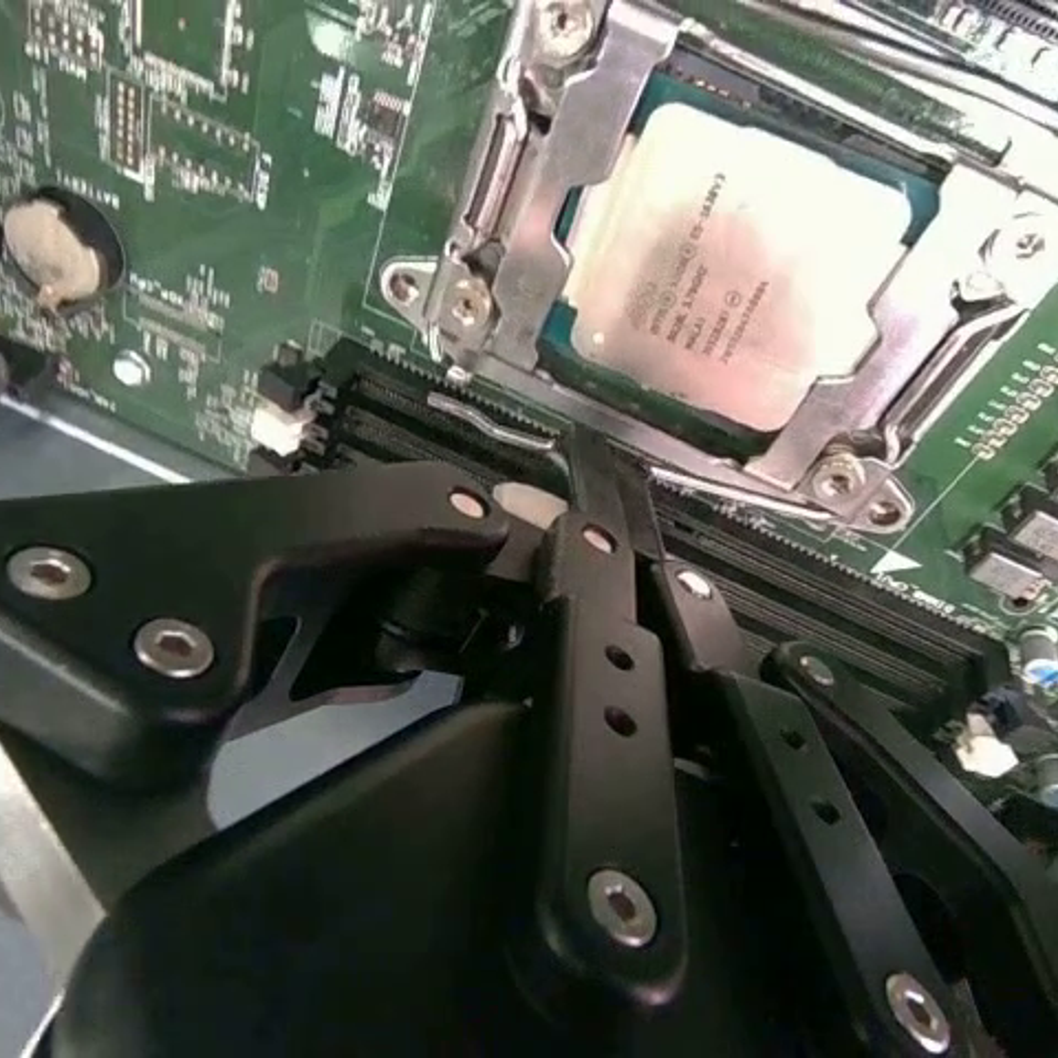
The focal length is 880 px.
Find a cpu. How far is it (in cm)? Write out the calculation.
Pixel: (741, 265)
Endpoints: (583, 211), (876, 328)
Size in pixels = sqrt((876 - 583)**2 + (328 - 211)**2) = 315 px
True size ~ 4.7 cm
Distance = focal length * true size / size in pixels = 880 * 4.7 / 315 = 13.1 cm
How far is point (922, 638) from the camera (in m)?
0.169
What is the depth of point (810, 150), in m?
0.117
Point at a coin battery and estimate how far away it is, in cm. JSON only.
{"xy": [60, 241], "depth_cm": 16.3}
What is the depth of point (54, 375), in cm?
19.3
